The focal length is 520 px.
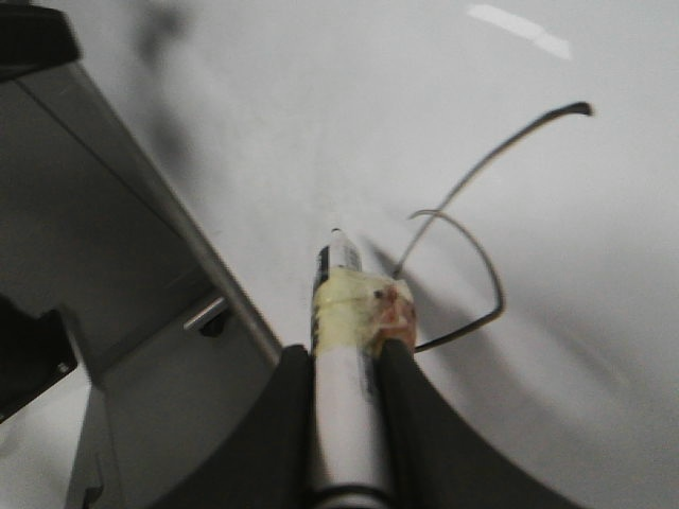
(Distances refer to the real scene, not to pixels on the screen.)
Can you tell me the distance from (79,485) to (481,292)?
1.538 feet

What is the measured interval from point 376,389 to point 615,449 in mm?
98

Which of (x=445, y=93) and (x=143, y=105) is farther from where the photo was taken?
(x=143, y=105)

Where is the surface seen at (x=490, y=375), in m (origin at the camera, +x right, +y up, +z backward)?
(0.053, -0.048, -0.188)

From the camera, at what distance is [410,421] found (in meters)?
0.082

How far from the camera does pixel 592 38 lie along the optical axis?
0.142 m

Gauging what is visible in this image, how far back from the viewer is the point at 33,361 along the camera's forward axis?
1.524ft

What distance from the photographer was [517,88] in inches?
6.40

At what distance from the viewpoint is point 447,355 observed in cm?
20.4

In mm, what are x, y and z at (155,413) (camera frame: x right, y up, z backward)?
(-518, -466, -1438)

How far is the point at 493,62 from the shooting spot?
168 millimetres

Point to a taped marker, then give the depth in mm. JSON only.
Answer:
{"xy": [342, 317], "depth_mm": 113}

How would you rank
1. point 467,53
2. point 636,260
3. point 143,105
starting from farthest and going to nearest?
1. point 143,105
2. point 467,53
3. point 636,260

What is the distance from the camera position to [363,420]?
0.293ft

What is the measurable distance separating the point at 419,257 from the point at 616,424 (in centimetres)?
8.8

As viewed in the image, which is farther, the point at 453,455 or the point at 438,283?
the point at 438,283

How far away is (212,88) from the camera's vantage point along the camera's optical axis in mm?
332

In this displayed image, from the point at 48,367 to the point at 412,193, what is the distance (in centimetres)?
42.7
